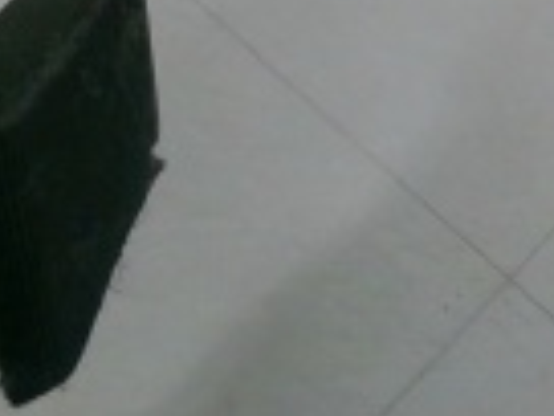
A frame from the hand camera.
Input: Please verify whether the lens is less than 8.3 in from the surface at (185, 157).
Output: Yes.
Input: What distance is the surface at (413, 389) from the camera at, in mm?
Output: 138 mm.
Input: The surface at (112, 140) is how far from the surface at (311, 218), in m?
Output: 0.056 m.
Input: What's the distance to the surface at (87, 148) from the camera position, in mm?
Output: 94 mm.
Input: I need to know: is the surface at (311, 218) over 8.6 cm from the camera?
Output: Yes.
